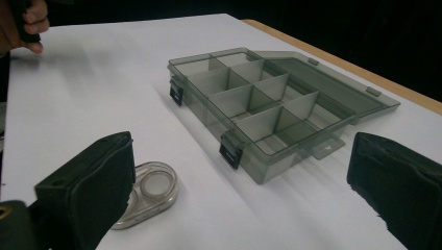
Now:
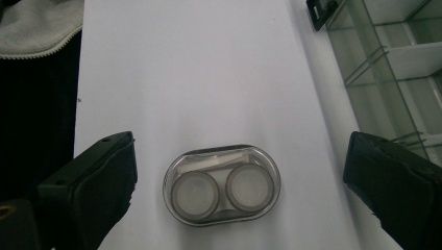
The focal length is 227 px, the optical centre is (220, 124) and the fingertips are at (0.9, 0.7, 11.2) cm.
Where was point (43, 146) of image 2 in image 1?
out of view
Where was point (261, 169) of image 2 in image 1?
[162, 172]
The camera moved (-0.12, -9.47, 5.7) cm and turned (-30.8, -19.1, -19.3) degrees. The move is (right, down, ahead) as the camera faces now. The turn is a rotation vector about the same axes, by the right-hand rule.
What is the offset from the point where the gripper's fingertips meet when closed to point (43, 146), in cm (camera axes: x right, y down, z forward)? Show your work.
In image 1: out of view, so can't triangulate
Depth ≈ 19.7 cm
Right of the camera = (x - centre x) * depth / focal length = (43 - 220) * 19.7 / 227 = -15.4 cm
Down from the camera = (y - centre y) * depth / focal length = (146 - 124) * 19.7 / 227 = 1.9 cm
Offset = (right, down, depth) - fingertips = (-15.4, 1.9, 19.7) - (0.9, 0.7, 11.2) = (-16.3, 1.2, 8.5) cm
Between the fingers? no
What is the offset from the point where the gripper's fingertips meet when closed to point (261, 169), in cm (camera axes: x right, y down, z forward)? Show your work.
In image 1: (162, 172)
Lens distortion: small
With the camera's turn undone = (162, 172) rotated by (30.8, 19.1, 19.3) degrees = (247, 39)
Shift in y = 39 - 169 = -130 px
Pixels from centre = 39 - 124 = -85 px
Depth = (focal length * move down - pixels from centre * move ahead) / shift = (227 * (-9.47) - (-85) * 5.7) / (-130) = (-2149.69 - (-484.5)) / (-130) = -1665.19 / (-130) = 12.8 cm
Right of the camera = (x - centre x) * depth / focal length = (261 - 220) * 12.8 / 227 = 2.3 cm
Down from the camera = (y - centre y) * depth / focal length = (169 - 124) * 12.8 / 227 = 2.5 cm
Offset = (right, down, depth) - fingertips = (2.3, 2.5, 12.8) - (0.9, 0.7, 11.2) = (1.4, 1.8, 1.6) cm
Between the fingers? no
